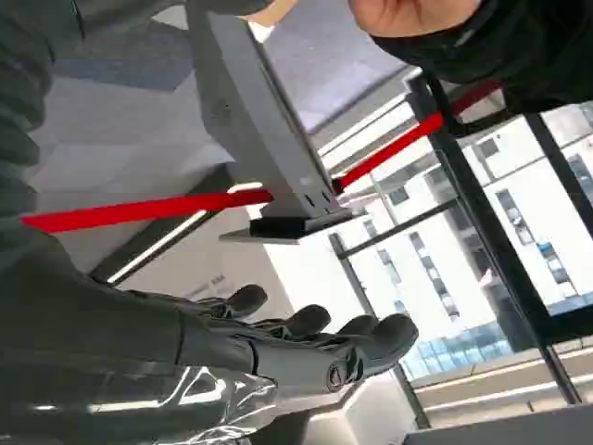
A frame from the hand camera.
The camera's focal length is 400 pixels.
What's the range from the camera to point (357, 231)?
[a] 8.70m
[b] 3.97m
b

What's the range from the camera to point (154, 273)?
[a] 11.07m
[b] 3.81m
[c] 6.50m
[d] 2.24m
b

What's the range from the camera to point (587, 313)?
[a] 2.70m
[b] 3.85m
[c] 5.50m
a

